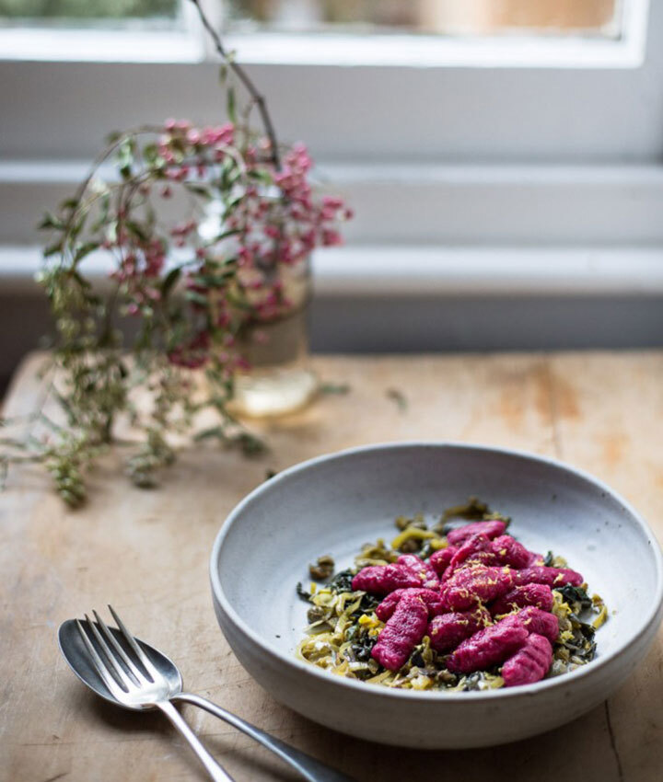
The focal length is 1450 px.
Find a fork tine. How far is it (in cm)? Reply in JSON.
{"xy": [134, 646], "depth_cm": 69.6}
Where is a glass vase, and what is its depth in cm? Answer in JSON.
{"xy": [277, 355], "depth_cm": 94.7}
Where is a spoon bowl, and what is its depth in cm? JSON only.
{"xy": [94, 678], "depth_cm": 68.6}
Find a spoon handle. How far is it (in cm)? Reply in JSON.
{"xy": [270, 742], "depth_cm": 62.2}
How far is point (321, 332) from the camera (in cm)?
113.6
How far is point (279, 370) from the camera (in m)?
0.955
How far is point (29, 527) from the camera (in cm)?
82.2
